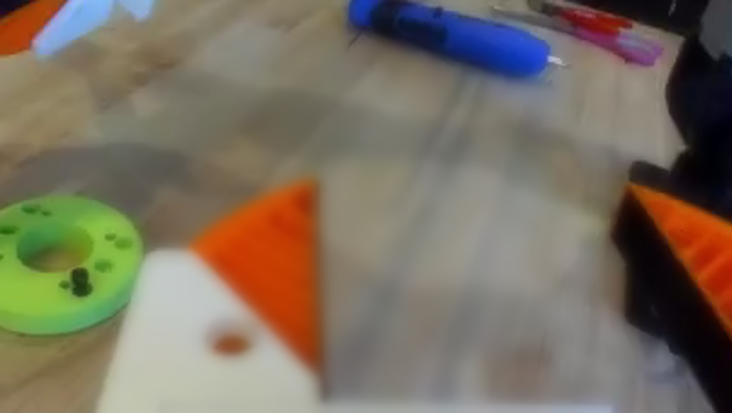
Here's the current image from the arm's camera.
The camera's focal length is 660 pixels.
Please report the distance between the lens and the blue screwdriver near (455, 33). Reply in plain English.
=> Somewhere near 0.651 m.
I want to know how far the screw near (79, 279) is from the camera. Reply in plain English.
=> 0.321 m.
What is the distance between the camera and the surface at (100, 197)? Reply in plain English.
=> About 0.404 m from the camera.
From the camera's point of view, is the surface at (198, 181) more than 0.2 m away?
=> Yes.
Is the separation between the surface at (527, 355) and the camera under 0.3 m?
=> No.
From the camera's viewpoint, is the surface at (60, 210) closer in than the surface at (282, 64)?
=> Yes.
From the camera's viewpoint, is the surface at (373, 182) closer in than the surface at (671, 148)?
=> Yes.
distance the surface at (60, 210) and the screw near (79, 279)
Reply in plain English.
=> I'd say 0.061 m.
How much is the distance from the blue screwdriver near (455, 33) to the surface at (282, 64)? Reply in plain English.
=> Best guess: 0.179 m.
